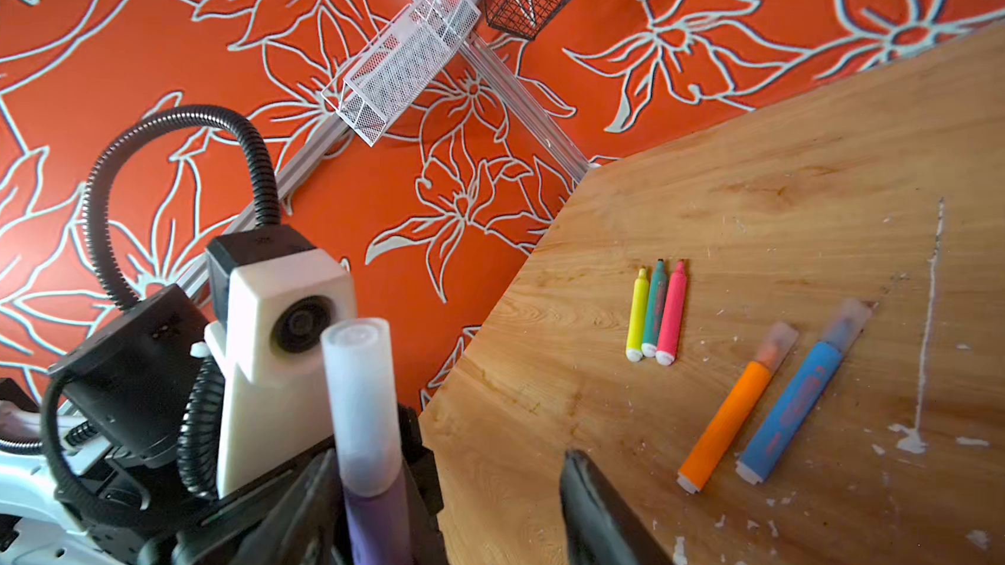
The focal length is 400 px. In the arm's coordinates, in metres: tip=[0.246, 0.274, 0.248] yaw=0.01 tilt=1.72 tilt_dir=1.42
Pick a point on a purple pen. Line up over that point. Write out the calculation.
Purple pen: pixel (376, 534)
Going straight down, the gripper lands at: (446, 471)
Offset right in the image ≈ -0.020 m
Offset up in the image ≈ -0.004 m
Image right, in the arm's axes = (cos(yaw), sin(yaw)) = (cos(0.01), sin(0.01)) = (1.000, 0.010)
Image up, in the arm's axes = (-sin(yaw), cos(yaw)) = (-0.010, 1.000)
Move = offset right × image right + offset up × image up = -0.020 × (1.000, 0.010) + (-0.004) × (-0.010, 1.000) = (-0.020, -0.004) m
Goal = tip + move = (0.246, 0.274) + (-0.020, -0.004) = (0.226, 0.270) m
Distance to move = √((-0.020)² + (-0.004)²) = 0.02040 m
Lined up already (within 0.02 m)? 0.02040 ≥ 0.02, so no
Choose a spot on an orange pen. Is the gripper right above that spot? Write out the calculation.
Orange pen: pixel (725, 423)
Going straight down, the gripper lands at: (446, 471)
Offset right in the image ≈ 0.056 m
Offset up in the image ≈ 0.159 m
Image right, in the arm's axes = (cos(yaw), sin(yaw)) = (cos(0.01), sin(0.01)) = (1.000, 0.010)
Image up, in the arm's axes = (-sin(yaw), cos(yaw)) = (-0.010, 1.000)
Move = offset right × image right + offset up × image up = 0.056 × (1.000, 0.010) + 0.159 × (-0.010, 1.000) = (0.054, 0.160) m
Goal = tip + move = (0.246, 0.274) + (0.054, 0.160) = (0.300, 0.434) m
Distance to move = √(0.054² + 0.160²) = 0.169 m
Lined up (within 0.02 m)? 0.169 ≥ 0.02, so no
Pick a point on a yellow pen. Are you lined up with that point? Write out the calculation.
Yellow pen: pixel (638, 313)
Going straight down, the gripper lands at: (446, 471)
Offset right in the image ≈ 0.071 m
Offset up in the image ≈ 0.304 m
Image right, in the arm's axes = (cos(yaw), sin(yaw)) = (cos(0.01), sin(0.01)) = (1.000, 0.010)
Image up, in the arm's axes = (-sin(yaw), cos(yaw)) = (-0.010, 1.000)
Move = offset right × image right + offset up × image up = 0.071 × (1.000, 0.010) + 0.304 × (-0.010, 1.000) = (0.068, 0.305) m
Goal = tip + move = (0.246, 0.274) + (0.068, 0.305) = (0.314, 0.579) m
Distance to move = √(0.068² + 0.305²) = 0.312 m
Lined up (within 0.02 m)? 0.312 ≥ 0.02, so no
